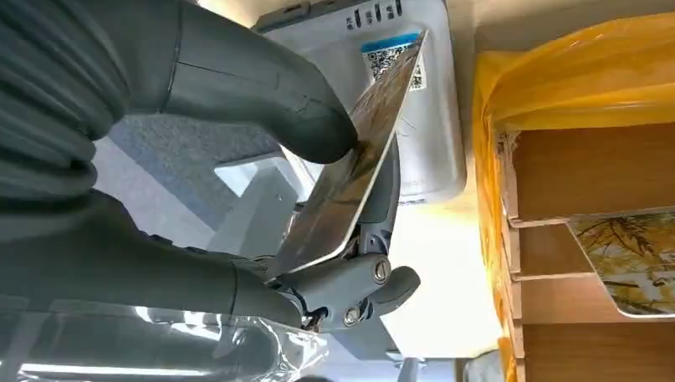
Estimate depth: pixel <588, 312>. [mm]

Approx. 201 mm.

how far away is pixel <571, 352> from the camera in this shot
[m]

Approx. 0.200 m.

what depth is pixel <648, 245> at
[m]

Approx. 0.105 m.

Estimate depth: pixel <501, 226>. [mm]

Approx. 141 mm.

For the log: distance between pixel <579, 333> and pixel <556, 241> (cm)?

Approx. 10.3 cm.

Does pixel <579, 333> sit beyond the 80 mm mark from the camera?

Yes.

